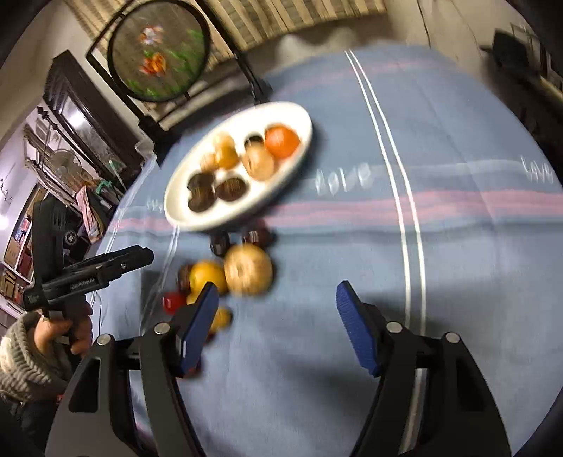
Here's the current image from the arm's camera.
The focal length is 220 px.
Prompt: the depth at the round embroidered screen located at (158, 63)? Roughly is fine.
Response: 14 inches

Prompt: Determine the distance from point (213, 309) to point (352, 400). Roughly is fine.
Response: 5 inches

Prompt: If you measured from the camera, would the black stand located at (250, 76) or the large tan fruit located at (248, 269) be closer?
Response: the large tan fruit

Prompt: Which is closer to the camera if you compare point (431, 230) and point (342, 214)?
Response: point (431, 230)

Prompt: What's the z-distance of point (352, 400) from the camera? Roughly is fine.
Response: 4 inches

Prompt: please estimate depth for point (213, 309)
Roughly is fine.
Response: 4 inches

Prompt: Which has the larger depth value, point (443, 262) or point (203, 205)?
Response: point (203, 205)

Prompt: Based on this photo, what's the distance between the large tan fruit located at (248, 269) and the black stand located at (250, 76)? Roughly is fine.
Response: 17 inches

